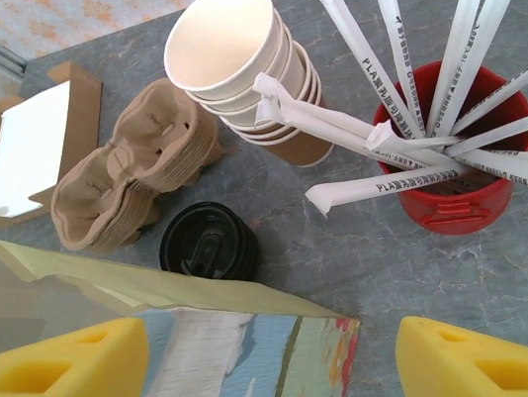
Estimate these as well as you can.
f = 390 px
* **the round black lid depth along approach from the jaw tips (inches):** 10.0
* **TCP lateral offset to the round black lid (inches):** left 2.4
